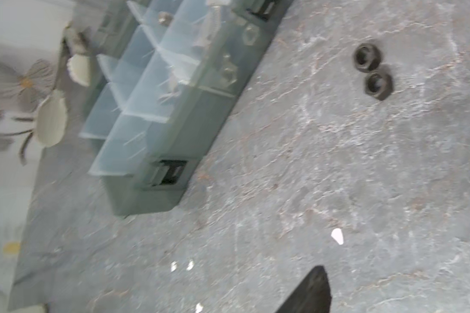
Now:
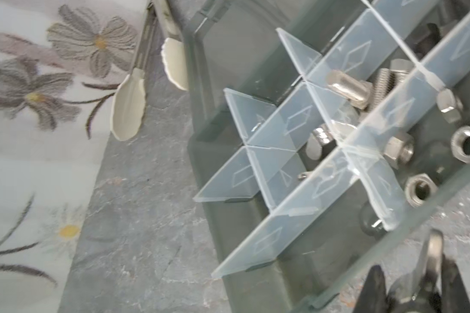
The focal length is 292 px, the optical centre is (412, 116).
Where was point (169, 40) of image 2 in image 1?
[76, 55]
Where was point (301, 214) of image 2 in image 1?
[156, 119]
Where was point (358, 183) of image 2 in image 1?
[202, 94]
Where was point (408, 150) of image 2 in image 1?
[222, 55]
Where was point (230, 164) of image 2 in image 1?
[102, 100]
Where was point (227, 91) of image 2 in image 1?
[100, 56]
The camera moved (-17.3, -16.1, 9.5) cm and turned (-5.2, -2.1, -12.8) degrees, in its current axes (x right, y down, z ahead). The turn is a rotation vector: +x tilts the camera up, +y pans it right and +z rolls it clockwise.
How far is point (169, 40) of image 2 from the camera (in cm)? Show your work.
In image 1: (76, 55)
Lens distortion: small
Without the rotation = (76, 55) rotated by (5.2, 2.1, 12.8) degrees = (113, -42)
Parallax in y = -42 - 40 = -82 px
Pixels from centre = -42 - 116 = -158 px
Depth = (focal length * move down - pixels from centre * move ahead) / parallax = (292 * (-16.1) - (-158) * 9.5) / (-82) = (-4701.2 - (-1501)) / (-82) = -3200.2 / (-82) = 39.0 cm
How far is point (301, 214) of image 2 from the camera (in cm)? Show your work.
In image 1: (156, 119)
Lens distortion: small, but non-square pixels can throw off triangulation
Depth ≈ 23.4 cm
